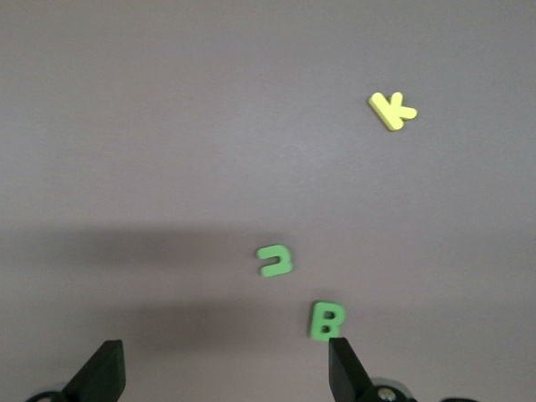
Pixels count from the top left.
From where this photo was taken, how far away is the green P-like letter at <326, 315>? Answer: 11.0 inches
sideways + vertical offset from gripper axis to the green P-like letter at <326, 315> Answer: Right: 2.9 inches; down: 1.3 inches
